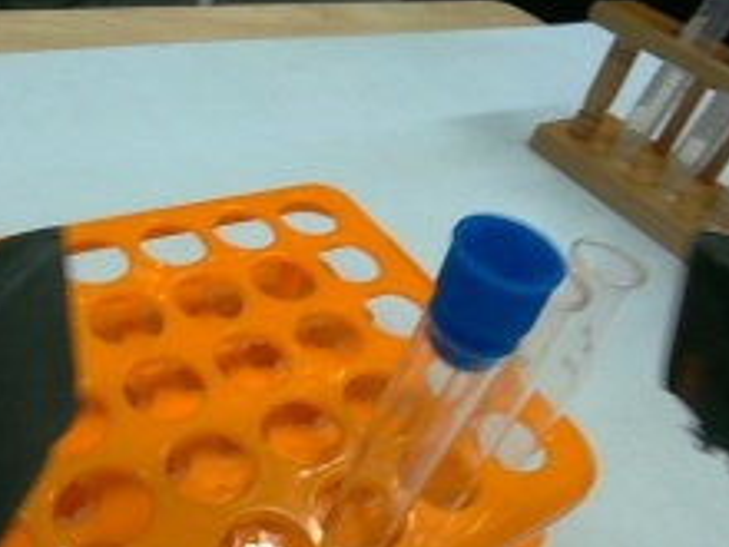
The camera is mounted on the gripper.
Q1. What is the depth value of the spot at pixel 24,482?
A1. Approximately 7.6cm.

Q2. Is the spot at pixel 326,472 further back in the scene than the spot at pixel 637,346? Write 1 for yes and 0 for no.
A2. 0

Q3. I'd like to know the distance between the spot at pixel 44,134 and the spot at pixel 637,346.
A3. ~26.3cm

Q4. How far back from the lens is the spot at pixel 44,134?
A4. Around 30.0cm.

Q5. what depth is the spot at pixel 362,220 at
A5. 22.6cm from the camera.

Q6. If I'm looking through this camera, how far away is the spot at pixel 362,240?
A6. I'd estimate 21.9cm.

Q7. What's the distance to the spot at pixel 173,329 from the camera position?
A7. It's 17.2cm away.

